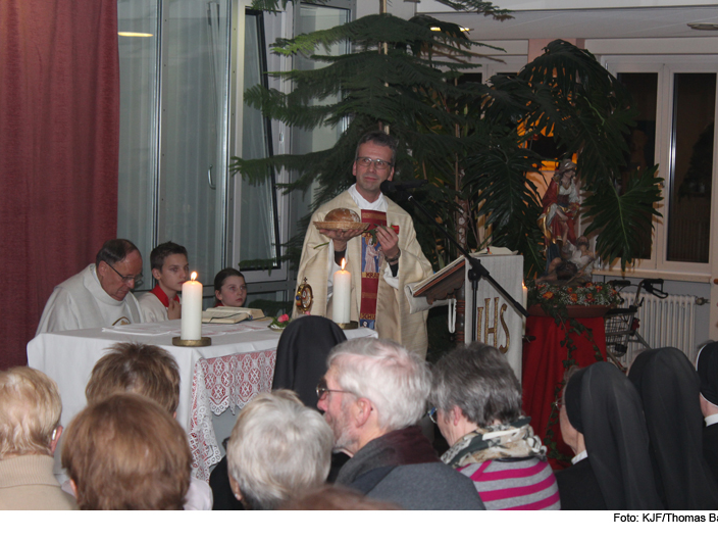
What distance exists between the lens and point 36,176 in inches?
186

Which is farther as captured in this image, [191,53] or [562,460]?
[191,53]

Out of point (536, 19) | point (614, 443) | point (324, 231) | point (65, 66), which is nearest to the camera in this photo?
point (614, 443)

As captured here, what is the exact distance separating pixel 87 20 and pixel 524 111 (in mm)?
3112

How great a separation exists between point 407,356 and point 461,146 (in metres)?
3.47

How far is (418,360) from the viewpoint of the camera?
206cm

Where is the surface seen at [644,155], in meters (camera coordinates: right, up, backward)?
(3.15, 1.26, -8.91)

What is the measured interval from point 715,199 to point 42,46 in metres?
6.44

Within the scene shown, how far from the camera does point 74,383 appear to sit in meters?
3.03

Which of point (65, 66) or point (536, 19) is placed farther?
point (536, 19)

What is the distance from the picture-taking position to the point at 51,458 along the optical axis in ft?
6.17

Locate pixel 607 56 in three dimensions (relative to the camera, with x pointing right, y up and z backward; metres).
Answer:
(2.69, 2.30, -8.72)

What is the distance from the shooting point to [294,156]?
17.4ft

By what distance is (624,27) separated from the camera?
7.44 meters

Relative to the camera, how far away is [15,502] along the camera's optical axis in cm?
175

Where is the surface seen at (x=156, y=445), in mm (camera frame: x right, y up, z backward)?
(-368, -320, -1467)

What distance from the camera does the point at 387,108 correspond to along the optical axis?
4.88m

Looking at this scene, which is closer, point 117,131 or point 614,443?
point 614,443

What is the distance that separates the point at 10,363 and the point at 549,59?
4.44 m

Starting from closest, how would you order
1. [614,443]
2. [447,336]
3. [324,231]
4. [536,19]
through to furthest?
[614,443] < [324,231] < [447,336] < [536,19]

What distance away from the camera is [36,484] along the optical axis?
181cm

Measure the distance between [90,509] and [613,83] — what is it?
20.0 ft

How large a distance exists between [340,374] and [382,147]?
87.3 inches
